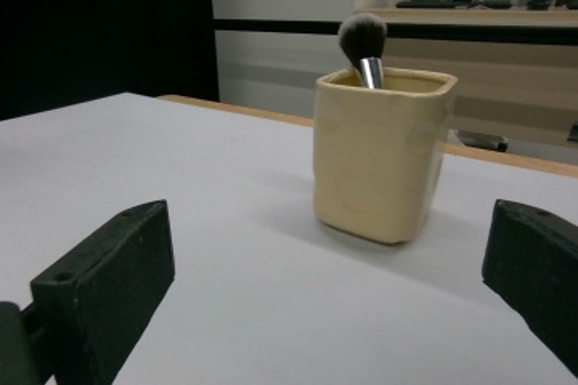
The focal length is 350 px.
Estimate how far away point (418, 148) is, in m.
0.206
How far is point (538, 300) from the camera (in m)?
0.069
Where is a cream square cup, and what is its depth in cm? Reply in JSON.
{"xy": [379, 132], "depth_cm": 20.8}
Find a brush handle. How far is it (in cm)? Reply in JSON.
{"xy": [370, 63], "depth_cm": 25.3}
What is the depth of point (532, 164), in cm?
41.7
